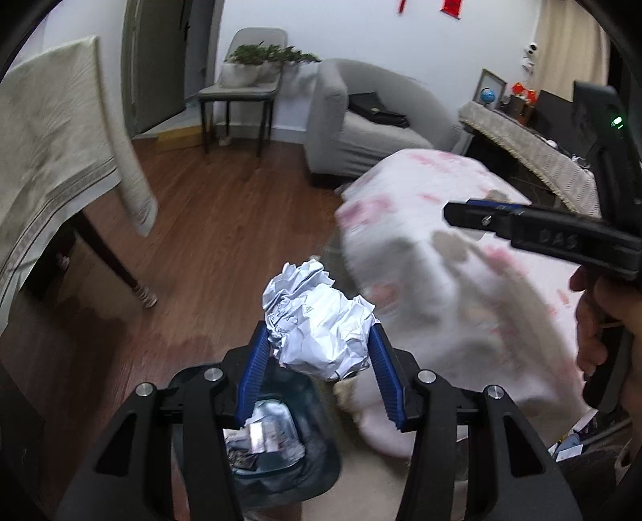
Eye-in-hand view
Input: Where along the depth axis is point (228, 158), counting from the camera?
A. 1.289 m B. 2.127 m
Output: A.
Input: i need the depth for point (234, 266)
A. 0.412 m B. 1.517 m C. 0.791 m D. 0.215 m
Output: C.
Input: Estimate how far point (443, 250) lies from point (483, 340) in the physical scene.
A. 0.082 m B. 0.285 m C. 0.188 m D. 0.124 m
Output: A.
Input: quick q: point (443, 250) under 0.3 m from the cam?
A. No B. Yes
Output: B.
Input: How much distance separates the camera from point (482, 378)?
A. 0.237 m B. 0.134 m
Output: B.
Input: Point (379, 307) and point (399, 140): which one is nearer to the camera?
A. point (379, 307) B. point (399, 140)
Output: A.
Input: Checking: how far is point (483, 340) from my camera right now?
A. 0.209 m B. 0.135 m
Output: B.
